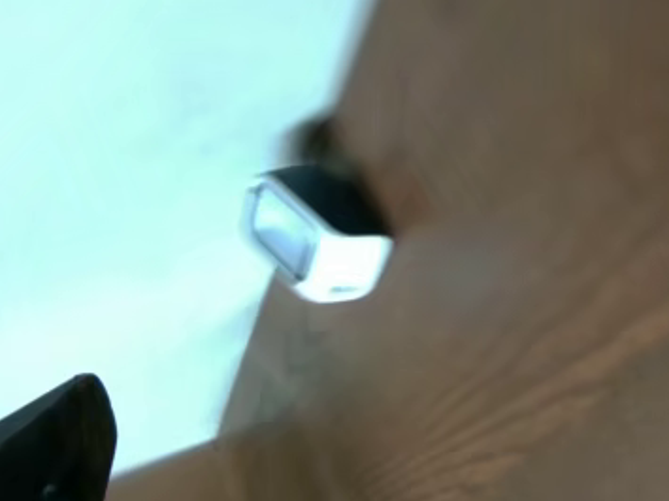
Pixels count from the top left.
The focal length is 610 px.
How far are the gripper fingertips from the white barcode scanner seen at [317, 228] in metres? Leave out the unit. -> 0.421
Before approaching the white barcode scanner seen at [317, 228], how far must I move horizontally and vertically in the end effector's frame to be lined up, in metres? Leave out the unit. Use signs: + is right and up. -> [-0.076, -0.173]
